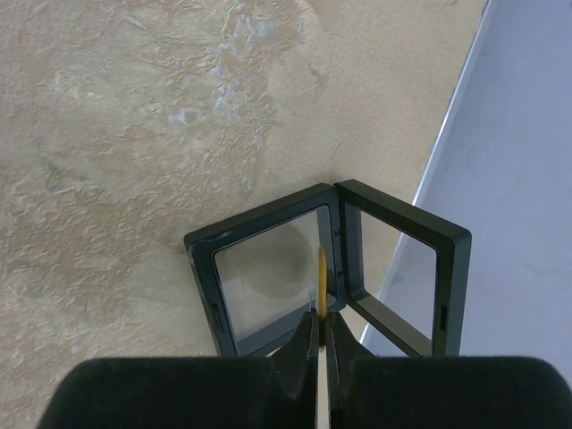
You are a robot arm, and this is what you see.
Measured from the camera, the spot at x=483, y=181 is 24.7cm away.
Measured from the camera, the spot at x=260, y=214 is 16.1cm away.
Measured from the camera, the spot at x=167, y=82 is 13.1cm away.
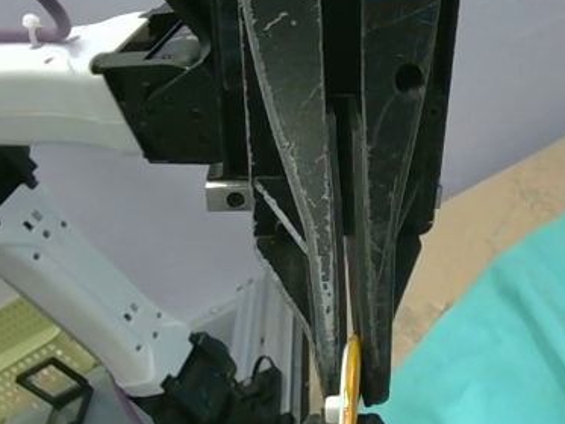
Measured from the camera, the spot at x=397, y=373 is 61.2cm away.
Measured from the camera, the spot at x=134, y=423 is 82.5cm away.
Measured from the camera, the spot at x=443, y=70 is 20.0cm away.
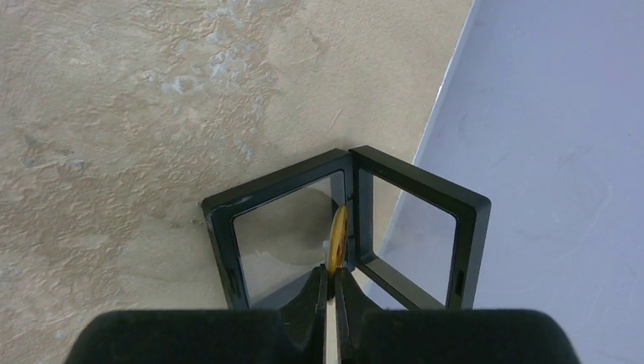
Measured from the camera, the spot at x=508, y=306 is 22.0cm away.
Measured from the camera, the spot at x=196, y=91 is 12.3cm away.
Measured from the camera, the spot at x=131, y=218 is 12.4cm away.
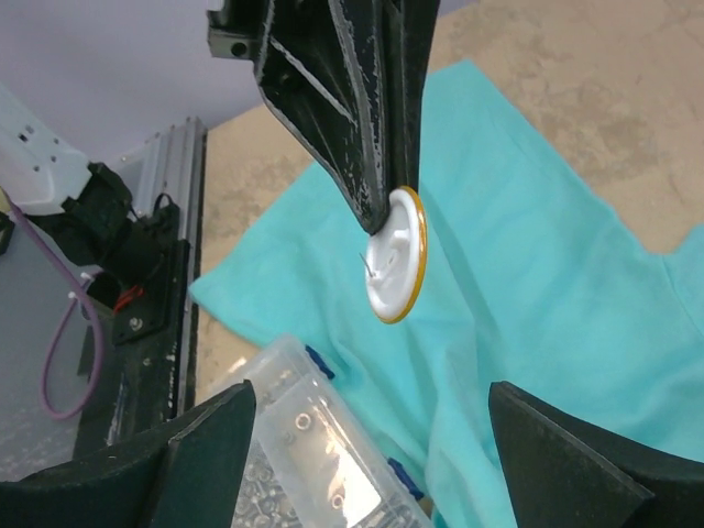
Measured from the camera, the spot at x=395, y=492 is 29.8cm away.
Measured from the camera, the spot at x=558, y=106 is 48.4cm away.
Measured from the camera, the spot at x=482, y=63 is 57.4cm away.
